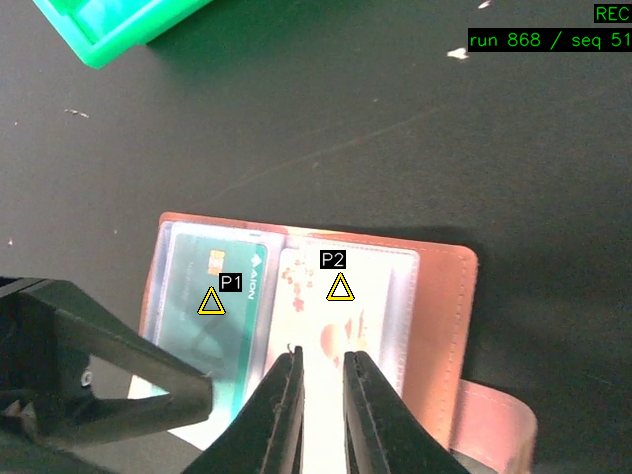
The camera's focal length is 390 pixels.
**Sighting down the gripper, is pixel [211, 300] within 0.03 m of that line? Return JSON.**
{"result": false}

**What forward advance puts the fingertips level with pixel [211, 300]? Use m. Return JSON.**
{"result_m": 0.067}

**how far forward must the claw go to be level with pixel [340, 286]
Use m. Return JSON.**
{"result_m": 0.046}

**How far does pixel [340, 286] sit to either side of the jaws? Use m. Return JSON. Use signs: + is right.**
{"right_m": 0.006}

